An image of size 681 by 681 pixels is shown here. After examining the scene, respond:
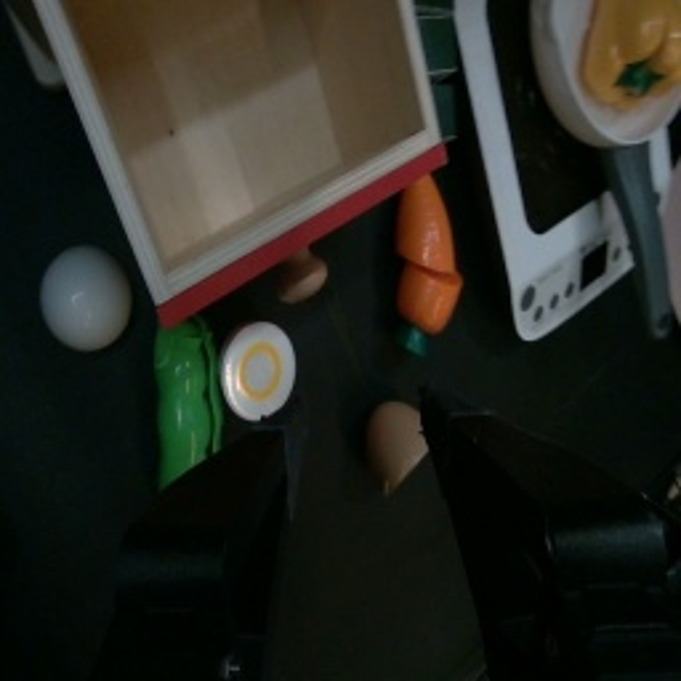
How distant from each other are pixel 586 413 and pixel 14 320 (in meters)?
0.42

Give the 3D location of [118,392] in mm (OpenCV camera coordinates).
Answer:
(-125, 20, 231)

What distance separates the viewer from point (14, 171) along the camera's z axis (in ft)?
0.67

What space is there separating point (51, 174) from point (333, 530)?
0.23 meters

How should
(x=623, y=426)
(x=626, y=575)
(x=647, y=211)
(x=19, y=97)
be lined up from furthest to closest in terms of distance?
(x=623, y=426) → (x=647, y=211) → (x=19, y=97) → (x=626, y=575)

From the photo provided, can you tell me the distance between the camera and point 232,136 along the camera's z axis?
209 millimetres

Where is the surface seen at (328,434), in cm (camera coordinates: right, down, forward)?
(-0.9, 4.6, 27.9)

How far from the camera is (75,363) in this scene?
223 millimetres

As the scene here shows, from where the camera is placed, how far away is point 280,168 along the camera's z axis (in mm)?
219

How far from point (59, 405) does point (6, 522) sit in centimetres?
5.3

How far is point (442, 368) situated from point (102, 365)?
220 mm

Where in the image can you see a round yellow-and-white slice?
(262, 373)

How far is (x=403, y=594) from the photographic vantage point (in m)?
0.31

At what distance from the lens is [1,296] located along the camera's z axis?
0.683 feet

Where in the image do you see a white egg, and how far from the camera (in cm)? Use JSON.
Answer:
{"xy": [86, 296], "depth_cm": 19.7}

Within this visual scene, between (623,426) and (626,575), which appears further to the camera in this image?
(623,426)

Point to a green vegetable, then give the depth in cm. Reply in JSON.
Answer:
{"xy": [182, 421], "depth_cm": 21.1}

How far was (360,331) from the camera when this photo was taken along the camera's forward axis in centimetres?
28.0

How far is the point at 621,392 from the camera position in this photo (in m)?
0.38

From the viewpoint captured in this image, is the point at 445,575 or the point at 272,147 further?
the point at 445,575
